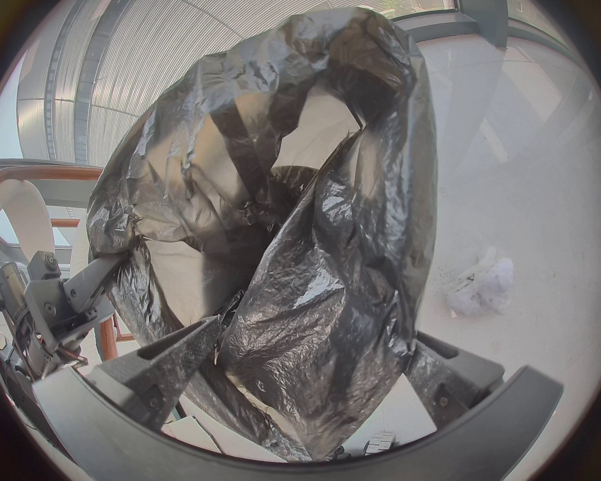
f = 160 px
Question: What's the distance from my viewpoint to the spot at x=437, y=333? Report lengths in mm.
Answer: 236

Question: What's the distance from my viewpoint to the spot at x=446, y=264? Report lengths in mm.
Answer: 243

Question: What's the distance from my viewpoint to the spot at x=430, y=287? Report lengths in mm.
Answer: 258

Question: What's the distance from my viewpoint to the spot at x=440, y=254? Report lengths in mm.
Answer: 250

